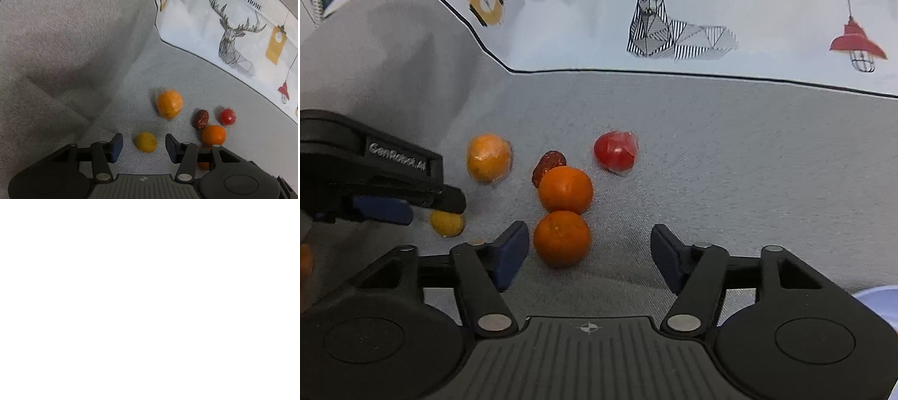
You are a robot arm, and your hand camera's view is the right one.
**Question:** Tell me if the red tomato at (616, 151) would slide into a 70 millimeters opening without touching the sides.
**Answer:** yes

**Question:** Give the depth of the red tomato at (616, 151) relative to the camera. I need it in millimetres. A rough figure will do.
**Answer:** approx. 234 millimeters

